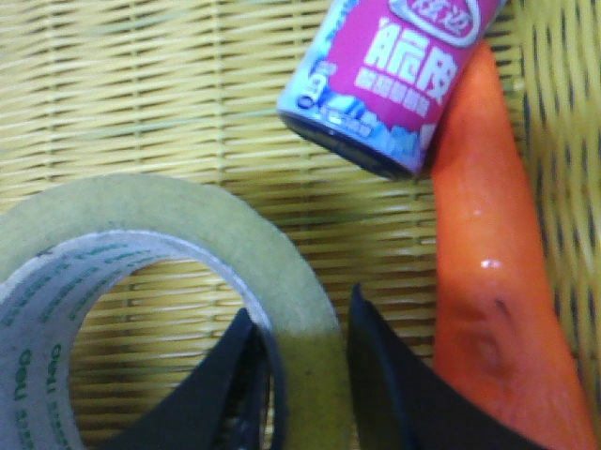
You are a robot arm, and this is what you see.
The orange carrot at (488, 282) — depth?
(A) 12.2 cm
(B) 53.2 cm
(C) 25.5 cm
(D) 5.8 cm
(A) 12.2 cm
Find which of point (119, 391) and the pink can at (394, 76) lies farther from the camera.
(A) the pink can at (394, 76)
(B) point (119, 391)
(B) point (119, 391)
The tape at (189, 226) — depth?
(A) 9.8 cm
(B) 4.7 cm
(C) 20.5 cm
(A) 9.8 cm
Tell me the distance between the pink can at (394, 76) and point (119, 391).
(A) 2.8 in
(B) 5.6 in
(B) 5.6 in
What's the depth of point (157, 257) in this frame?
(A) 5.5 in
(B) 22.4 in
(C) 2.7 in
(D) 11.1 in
(A) 5.5 in
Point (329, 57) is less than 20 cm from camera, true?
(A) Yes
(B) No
(A) Yes
